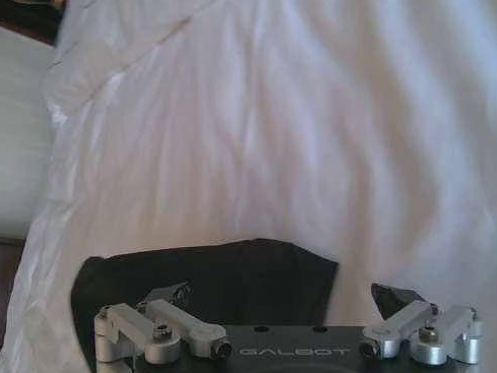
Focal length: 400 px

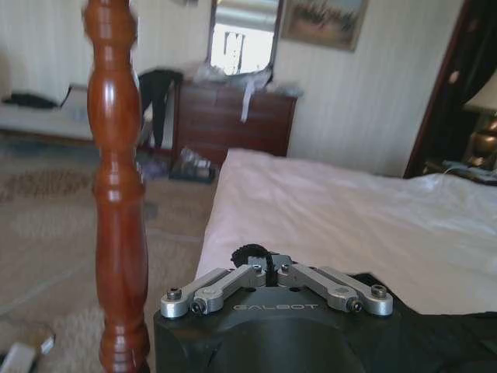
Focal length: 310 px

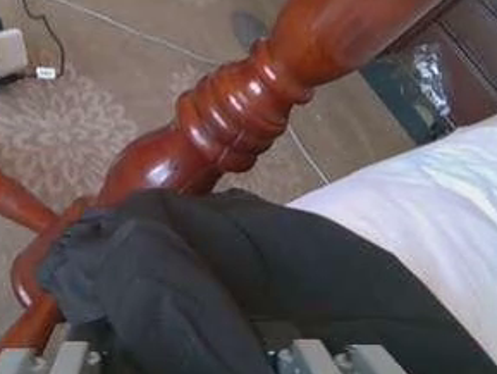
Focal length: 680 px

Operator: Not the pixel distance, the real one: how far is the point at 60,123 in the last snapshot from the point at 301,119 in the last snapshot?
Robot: 102.1 cm
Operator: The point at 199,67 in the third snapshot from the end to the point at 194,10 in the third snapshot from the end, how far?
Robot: 8.9 cm
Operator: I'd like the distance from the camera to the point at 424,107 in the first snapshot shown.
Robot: 22.2 cm
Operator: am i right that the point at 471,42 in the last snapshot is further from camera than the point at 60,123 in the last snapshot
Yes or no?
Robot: yes
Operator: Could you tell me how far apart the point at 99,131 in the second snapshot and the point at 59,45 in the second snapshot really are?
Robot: 350.9 cm
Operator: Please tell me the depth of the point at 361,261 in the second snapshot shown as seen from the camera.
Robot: 78.6 cm
